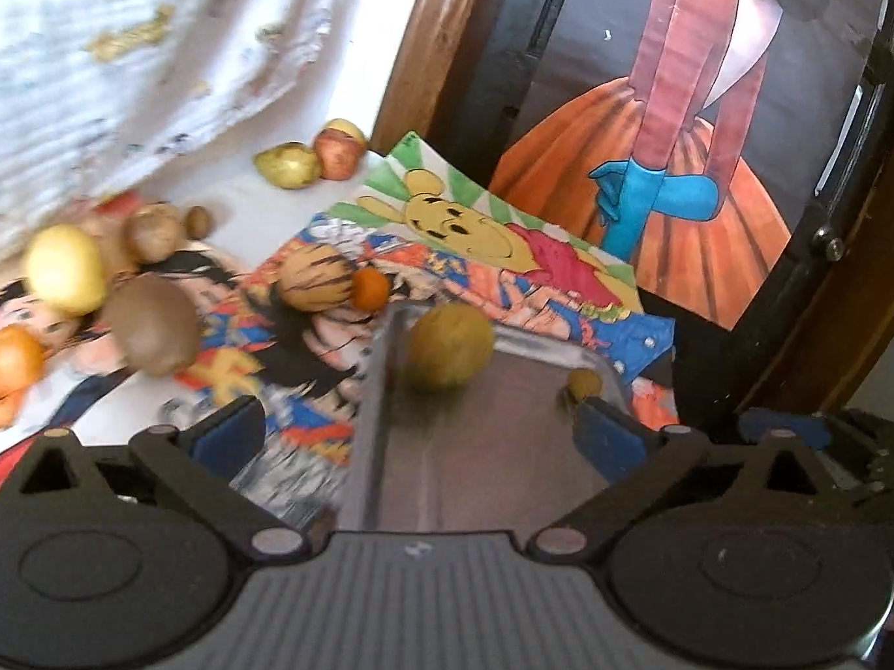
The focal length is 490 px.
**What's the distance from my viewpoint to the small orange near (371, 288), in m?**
0.352m

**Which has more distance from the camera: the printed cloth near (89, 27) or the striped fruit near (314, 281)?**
The striped fruit

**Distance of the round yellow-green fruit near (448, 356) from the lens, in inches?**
11.7in

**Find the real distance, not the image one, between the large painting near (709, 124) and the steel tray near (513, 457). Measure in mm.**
726mm

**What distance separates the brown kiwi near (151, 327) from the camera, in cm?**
22.3cm

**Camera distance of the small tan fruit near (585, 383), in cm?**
33.9cm

